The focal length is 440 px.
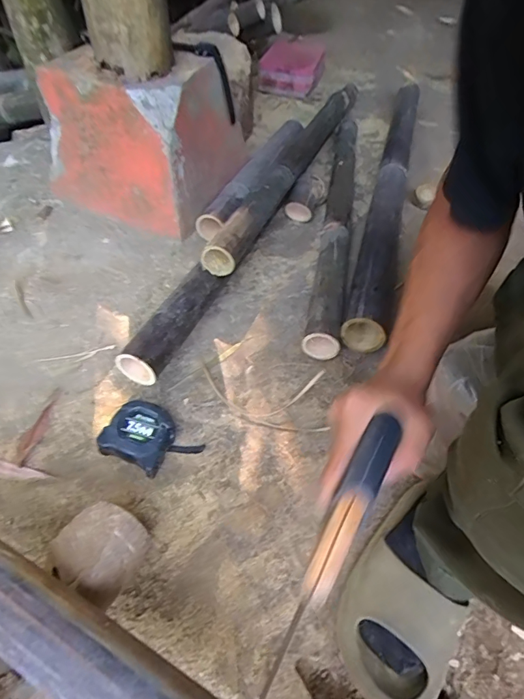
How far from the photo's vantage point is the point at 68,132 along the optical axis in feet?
2.54

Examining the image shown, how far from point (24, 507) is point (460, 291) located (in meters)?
0.54

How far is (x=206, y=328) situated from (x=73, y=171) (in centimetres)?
41.3

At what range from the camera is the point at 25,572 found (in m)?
0.36

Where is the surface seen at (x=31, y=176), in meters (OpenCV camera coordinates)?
(-0.486, -0.365, 0.921)

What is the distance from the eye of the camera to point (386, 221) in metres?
0.81

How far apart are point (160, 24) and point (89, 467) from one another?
687mm

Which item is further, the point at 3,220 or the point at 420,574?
the point at 3,220

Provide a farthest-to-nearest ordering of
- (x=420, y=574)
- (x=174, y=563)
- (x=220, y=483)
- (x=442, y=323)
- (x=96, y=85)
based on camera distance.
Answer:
(x=96, y=85) > (x=220, y=483) > (x=174, y=563) > (x=420, y=574) > (x=442, y=323)

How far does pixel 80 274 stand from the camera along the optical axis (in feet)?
2.55

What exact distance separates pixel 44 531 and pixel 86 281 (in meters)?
0.42

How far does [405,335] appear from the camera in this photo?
15.76 inches

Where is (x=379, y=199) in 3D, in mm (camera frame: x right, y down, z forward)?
(232, -297, 862)

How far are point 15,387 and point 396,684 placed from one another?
583mm

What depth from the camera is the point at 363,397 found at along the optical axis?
354 mm

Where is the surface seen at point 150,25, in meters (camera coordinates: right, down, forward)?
(-0.172, -0.499, 0.673)

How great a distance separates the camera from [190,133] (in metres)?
0.78

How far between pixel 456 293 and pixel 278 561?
34.5 cm

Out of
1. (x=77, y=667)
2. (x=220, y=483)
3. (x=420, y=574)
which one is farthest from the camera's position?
(x=220, y=483)

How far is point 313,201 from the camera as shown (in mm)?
893

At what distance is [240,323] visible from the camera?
732mm

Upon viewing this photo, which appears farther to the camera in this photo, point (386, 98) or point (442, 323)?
point (386, 98)

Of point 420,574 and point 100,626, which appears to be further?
point 420,574
